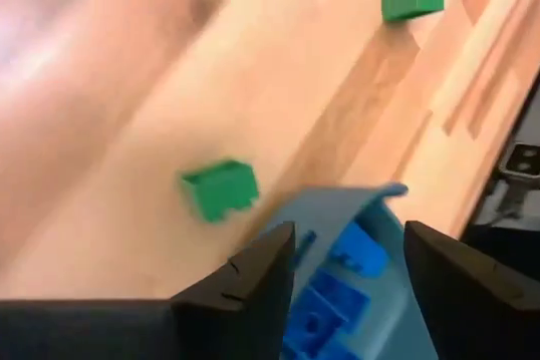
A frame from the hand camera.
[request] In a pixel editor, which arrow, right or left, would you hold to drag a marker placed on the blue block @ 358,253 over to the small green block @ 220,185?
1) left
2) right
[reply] 1
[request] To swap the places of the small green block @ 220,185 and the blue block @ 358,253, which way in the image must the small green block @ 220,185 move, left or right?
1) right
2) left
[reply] 1
